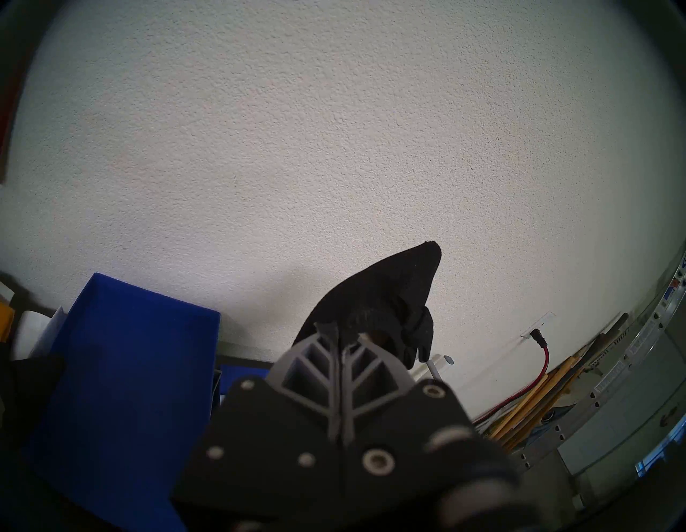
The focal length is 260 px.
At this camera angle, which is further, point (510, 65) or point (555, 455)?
point (555, 455)

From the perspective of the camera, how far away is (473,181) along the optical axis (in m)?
0.33

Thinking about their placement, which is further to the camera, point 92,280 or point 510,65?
point 92,280

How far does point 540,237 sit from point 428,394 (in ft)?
1.71

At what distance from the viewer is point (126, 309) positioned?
29.9cm

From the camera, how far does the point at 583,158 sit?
13.85 inches

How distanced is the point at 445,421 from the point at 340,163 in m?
0.26

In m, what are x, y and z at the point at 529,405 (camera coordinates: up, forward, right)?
(-0.788, 1.271, 1.050)

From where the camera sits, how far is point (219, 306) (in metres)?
0.36

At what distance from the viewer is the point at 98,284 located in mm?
279

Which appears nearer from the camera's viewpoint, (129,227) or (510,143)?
(129,227)

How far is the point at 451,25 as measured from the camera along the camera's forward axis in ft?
0.68

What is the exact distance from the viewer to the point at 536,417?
135.9 cm

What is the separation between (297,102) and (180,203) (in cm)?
15.7

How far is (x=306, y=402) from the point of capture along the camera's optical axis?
3.08 inches

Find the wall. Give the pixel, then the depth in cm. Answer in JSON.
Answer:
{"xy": [334, 148], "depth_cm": 26.5}

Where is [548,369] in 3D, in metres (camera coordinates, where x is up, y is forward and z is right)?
(-0.554, 1.204, 1.088)

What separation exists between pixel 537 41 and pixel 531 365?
117.5 cm
